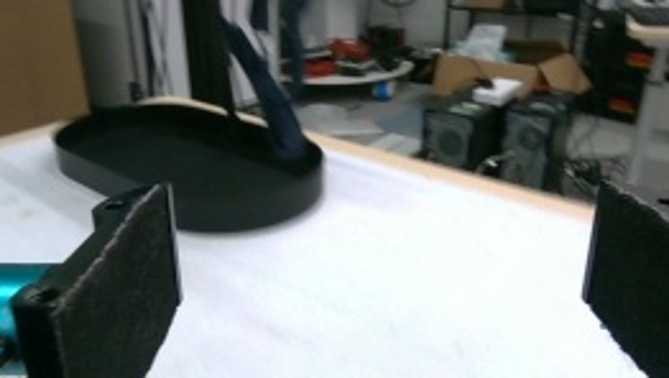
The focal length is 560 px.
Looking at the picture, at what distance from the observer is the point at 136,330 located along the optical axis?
82 millimetres

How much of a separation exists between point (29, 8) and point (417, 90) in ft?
6.840

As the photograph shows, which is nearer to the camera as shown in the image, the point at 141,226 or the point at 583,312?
the point at 141,226

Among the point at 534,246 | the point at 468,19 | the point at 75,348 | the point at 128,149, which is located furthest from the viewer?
the point at 468,19

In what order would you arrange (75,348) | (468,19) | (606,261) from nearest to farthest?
(75,348) < (606,261) < (468,19)

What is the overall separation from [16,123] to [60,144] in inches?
62.94

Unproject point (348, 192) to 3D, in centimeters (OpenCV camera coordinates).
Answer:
(1.2, 0.3, 48.2)

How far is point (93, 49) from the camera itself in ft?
7.882

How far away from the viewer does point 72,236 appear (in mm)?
412

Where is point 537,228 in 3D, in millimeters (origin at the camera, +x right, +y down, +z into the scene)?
(153, 30, 422)

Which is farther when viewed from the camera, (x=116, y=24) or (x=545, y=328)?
(x=116, y=24)

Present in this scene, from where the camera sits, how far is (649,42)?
127.2 centimetres

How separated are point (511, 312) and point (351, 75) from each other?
286.5cm

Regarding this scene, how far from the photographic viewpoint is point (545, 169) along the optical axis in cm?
177.0

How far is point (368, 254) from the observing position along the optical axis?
39.0cm

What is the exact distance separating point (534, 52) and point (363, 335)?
9.077ft

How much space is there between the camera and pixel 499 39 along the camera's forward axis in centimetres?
272.8

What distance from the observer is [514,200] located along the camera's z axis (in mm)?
472

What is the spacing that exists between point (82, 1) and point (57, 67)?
54.0 cm

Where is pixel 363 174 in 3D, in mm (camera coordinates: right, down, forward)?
(27, -13, 517)

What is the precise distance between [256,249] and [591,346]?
0.221 m

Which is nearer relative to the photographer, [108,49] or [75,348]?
[75,348]

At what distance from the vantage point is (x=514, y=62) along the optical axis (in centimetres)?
281.2
